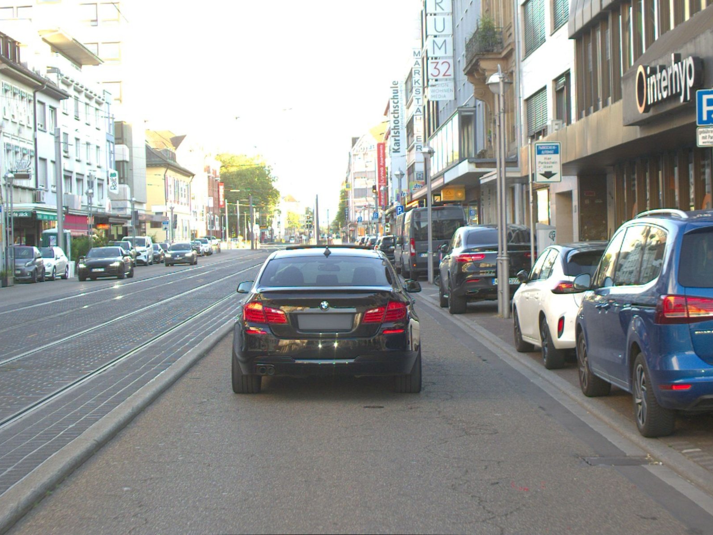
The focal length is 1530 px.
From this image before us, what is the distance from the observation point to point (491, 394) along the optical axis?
15.2 metres

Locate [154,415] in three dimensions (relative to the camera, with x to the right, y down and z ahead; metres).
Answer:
(-1.77, 1.29, 13.38)

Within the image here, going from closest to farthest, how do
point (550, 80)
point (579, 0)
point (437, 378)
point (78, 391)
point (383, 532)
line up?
point (383, 532)
point (78, 391)
point (437, 378)
point (579, 0)
point (550, 80)

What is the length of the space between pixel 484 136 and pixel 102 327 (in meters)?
44.3

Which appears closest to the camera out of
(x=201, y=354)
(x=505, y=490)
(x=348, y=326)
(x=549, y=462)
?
(x=505, y=490)

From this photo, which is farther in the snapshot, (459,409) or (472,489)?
(459,409)

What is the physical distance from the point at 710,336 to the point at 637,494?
1884mm

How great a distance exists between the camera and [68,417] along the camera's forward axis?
12760 millimetres

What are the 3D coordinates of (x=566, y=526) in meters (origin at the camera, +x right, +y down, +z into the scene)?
(1.14, 1.40, 8.34)

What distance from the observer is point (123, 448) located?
11.3m

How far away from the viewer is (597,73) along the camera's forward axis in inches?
1587

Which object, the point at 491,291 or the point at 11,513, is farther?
the point at 491,291

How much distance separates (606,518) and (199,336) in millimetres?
14640

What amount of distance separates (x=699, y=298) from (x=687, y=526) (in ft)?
9.75

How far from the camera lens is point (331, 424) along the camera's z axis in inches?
505

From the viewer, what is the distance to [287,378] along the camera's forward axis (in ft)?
47.5

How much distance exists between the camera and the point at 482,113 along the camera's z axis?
67.1 metres

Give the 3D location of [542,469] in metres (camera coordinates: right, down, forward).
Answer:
(1.28, 1.38, 10.56)

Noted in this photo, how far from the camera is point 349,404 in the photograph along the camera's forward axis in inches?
566

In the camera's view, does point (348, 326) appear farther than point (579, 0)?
No

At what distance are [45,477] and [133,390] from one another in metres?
5.37

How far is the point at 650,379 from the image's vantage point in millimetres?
12009

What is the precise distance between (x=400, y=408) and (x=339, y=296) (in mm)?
1171
